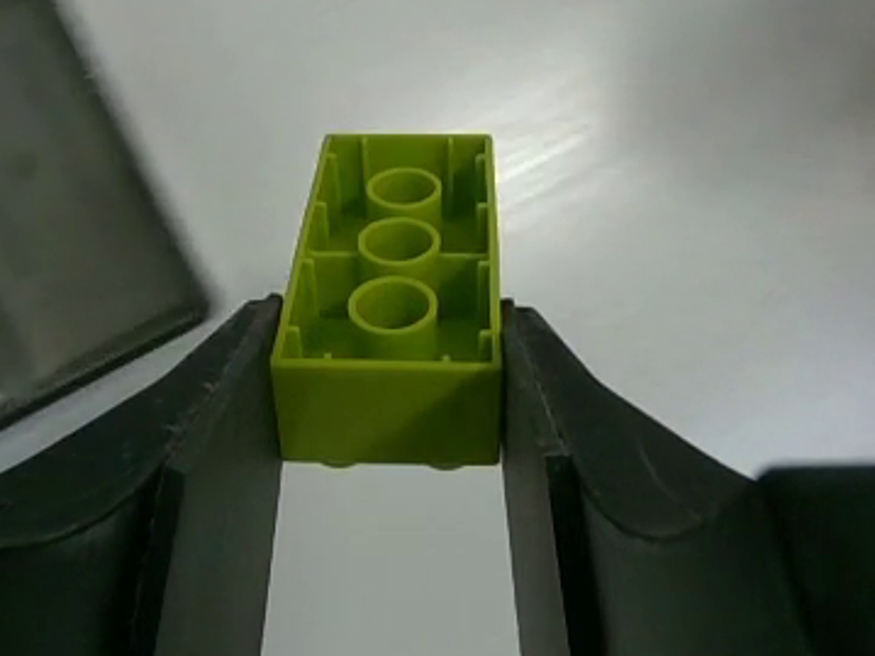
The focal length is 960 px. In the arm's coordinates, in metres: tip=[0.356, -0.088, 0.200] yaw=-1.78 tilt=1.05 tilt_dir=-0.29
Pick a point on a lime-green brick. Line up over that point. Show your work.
Lime-green brick: at (386, 367)
Going straight down, the gripper lands at: (392, 322)
Offset right in the image ≈ -0.003 m
Offset up in the image ≈ -0.007 m
Image right, in the arm's axes = (cos(yaw), sin(yaw)) = (cos(-1.78), sin(-1.78)) = (-0.208, -0.978)
Image up, in the arm's axes = (-sin(yaw), cos(yaw)) = (0.978, -0.208)
Move = offset right * image right + offset up * image up = -0.003 * (-0.208, -0.978) + (-0.007) * (0.978, -0.208) = (-0.006, 0.004) m
Target = tip + move = (0.356, -0.088) + (-0.006, 0.004) = (0.350, -0.084) m
Distance to move = sqrt((-0.006)^2 + 0.004^2) = 0.007 m
Lined up to begin with (within 0.02 m)? 0.007 < 0.02, so yes
